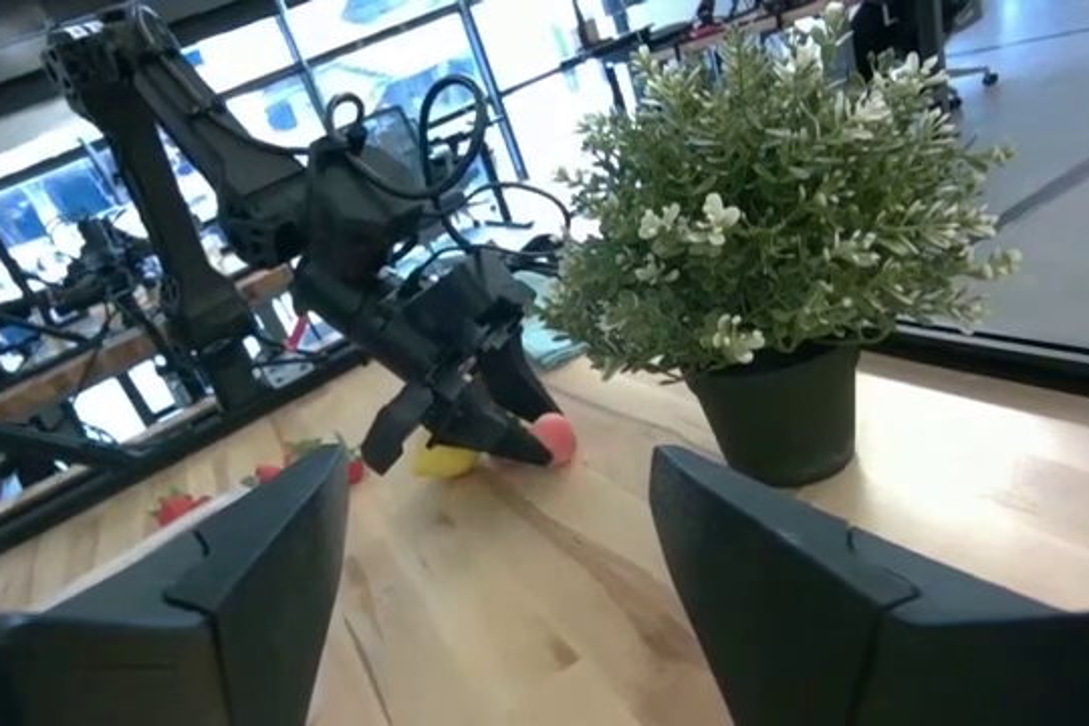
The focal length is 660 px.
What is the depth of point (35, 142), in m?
3.915
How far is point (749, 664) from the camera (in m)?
0.080
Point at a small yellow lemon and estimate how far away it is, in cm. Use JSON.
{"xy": [448, 460], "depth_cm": 46.8}
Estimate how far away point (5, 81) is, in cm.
382.4
